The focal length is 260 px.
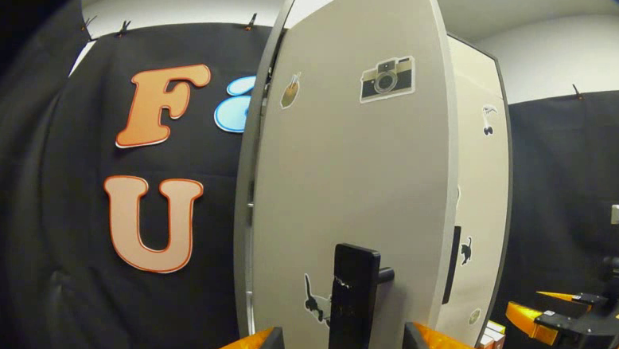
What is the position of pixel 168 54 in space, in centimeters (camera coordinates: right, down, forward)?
(-44.7, -44.0, 62.0)

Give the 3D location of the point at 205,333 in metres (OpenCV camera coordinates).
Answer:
(-0.337, 0.517, 0.579)

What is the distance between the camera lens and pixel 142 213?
1.901 feet

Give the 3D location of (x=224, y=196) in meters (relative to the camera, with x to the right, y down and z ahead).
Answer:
(-0.231, 0.061, 0.662)

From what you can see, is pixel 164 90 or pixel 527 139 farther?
pixel 527 139

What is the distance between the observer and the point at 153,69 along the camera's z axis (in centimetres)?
60.3

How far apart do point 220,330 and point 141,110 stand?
765 millimetres

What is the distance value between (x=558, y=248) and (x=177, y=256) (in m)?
1.586

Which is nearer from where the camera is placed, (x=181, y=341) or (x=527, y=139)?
(x=181, y=341)

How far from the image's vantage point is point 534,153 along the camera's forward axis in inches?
33.35

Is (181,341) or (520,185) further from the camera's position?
(520,185)

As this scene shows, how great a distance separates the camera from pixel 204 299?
23.52 inches

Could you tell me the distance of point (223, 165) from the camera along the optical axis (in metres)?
0.667

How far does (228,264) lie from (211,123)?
0.442 metres

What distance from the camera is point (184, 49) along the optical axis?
63.6 cm

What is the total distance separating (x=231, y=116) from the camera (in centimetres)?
67.9

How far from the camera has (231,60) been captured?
684 mm

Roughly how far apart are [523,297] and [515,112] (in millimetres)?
974

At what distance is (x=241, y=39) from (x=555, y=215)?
155.5 cm

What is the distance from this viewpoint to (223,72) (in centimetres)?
67.5

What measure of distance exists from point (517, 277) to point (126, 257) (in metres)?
1.369
